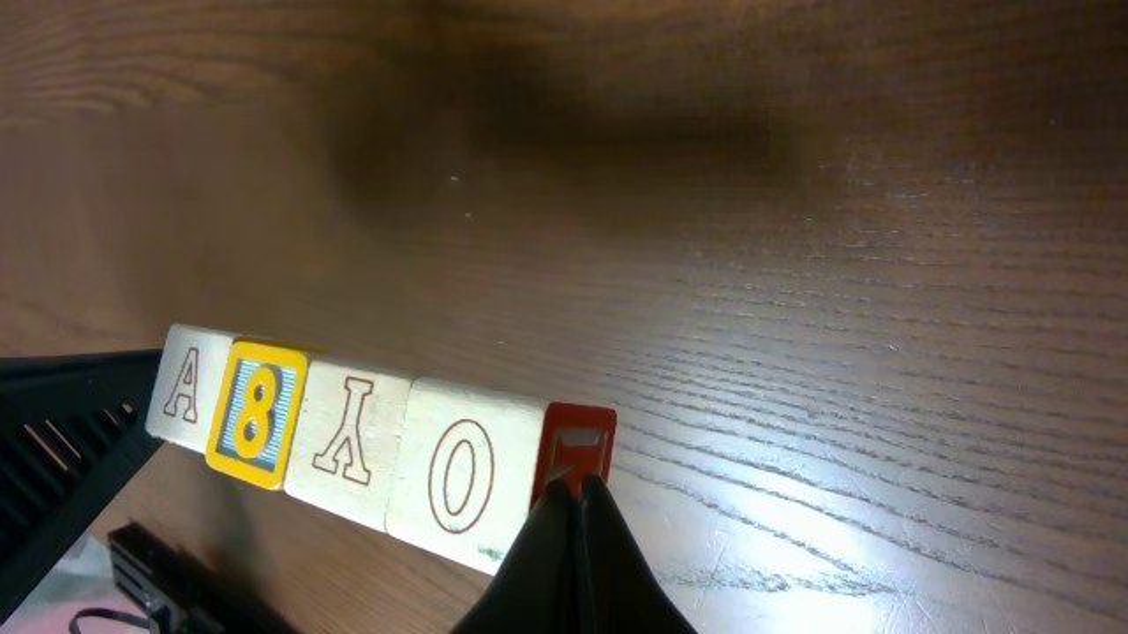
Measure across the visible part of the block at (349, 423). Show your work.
True span ≈ 3.0 cm
Edges: (333, 511), (361, 365)
Span in pixels = √((361 - 333)² + (511 - 365)²) = 149 px
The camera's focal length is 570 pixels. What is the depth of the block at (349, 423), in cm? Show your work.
Depth = focal length · true span / span in pixels = 570 · 3.0 / 149 = 11.5 cm
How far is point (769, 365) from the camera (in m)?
0.190
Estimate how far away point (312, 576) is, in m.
0.385
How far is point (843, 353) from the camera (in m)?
0.177
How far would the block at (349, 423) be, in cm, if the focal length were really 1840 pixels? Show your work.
Depth = focal length · true span / span in pixels = 1840 · 3.0 / 149 = 37.0 cm
